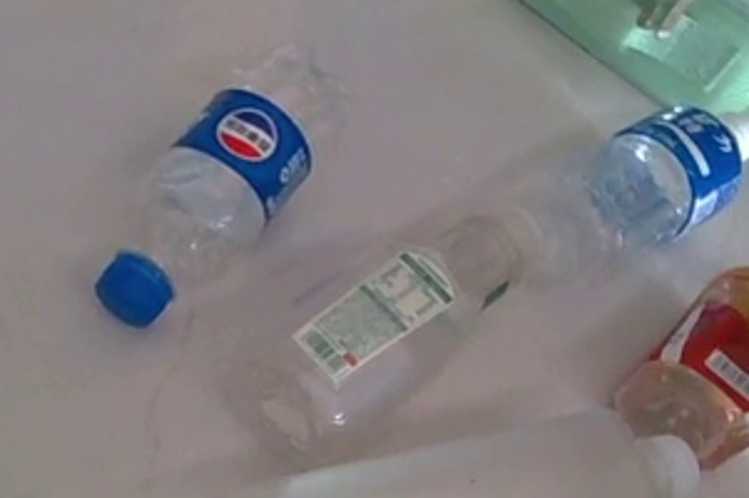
### How far back from the lens is the blue-capped bottle at (245, 158)?
A) 93.3cm
B) 203.7cm
C) 42.7cm
C) 42.7cm

### For a two-finger grasp, how wide is the blue-capped bottle at (245, 158)?
A) 9.9cm
B) 5.3cm
B) 5.3cm

